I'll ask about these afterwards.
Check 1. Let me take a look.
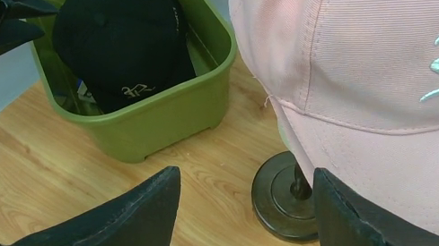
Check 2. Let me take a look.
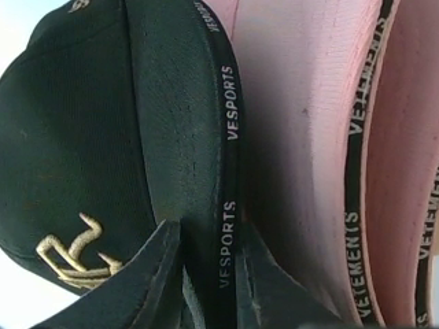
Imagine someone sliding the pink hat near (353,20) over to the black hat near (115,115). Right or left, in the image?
Left.
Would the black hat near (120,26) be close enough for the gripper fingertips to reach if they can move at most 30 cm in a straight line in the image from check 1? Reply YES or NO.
NO.
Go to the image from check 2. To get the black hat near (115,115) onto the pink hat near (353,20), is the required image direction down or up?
Up.
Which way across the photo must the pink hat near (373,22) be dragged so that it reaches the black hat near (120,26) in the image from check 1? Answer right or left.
Left.
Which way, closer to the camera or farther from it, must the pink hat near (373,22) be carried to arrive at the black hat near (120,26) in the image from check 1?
Farther.
